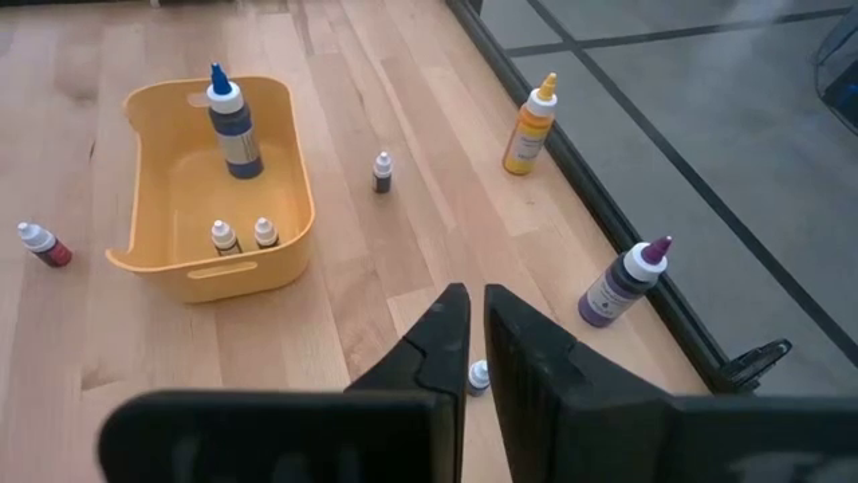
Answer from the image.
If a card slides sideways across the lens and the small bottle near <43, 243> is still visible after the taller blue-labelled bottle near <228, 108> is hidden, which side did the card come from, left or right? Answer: right
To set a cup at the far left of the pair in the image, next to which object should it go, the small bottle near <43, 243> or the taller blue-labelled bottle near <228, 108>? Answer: the small bottle
